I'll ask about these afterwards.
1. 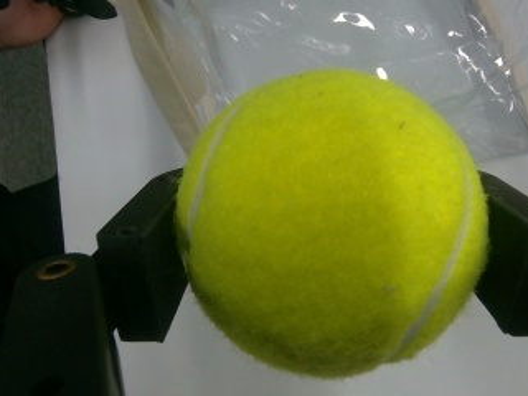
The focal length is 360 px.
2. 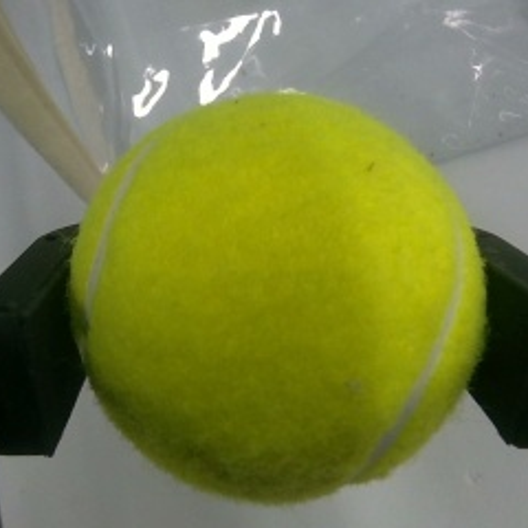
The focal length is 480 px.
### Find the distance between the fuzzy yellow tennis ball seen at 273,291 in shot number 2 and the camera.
2.7 in.

